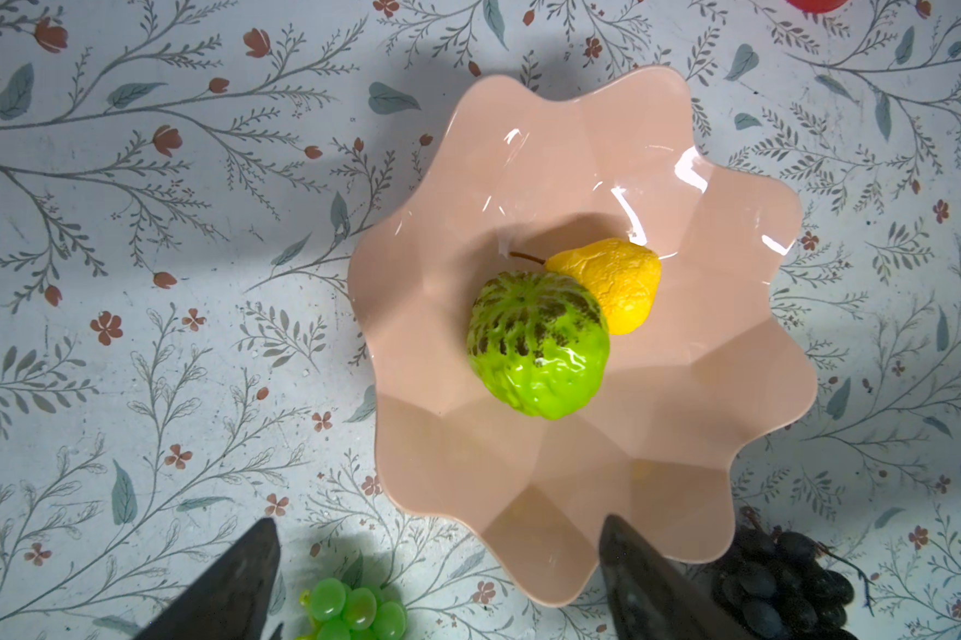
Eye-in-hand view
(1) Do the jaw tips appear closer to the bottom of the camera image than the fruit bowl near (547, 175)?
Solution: Yes.
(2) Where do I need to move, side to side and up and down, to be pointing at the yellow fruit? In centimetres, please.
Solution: I'd say 9.8 centimeters to the right and 2.5 centimeters up.
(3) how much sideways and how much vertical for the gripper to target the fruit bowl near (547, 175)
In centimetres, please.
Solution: 6.6 centimeters to the right and 6.6 centimeters up should do it.
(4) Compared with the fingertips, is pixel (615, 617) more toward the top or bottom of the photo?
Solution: Pixel (615, 617) is closer to the bottom edge than the fingertips.
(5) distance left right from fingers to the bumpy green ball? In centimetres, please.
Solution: Just about 4.7 centimeters to the right.
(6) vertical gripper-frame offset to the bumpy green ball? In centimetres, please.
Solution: The bumpy green ball is 0.8 centimeters up.
